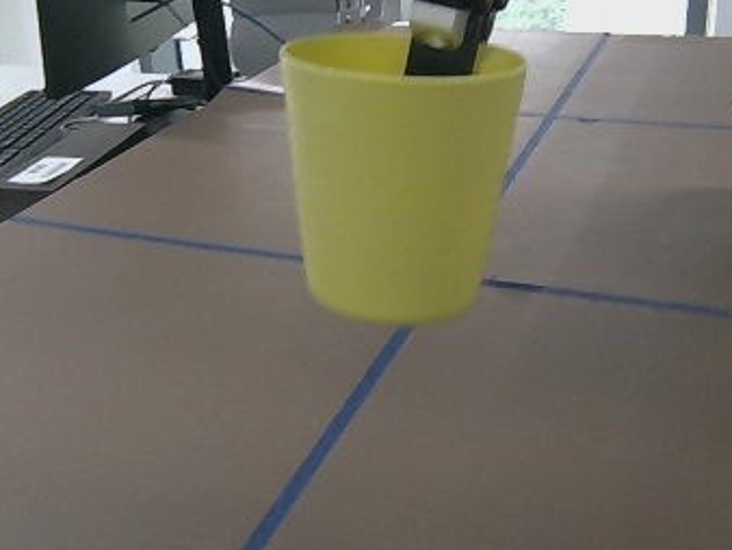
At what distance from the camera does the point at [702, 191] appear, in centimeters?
87.1 cm.
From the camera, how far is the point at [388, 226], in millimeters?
326 mm.
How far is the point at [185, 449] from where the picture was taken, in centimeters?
57.1 cm.
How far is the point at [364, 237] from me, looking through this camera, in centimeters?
33.0 cm.
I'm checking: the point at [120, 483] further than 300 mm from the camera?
Yes.
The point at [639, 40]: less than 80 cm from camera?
No.
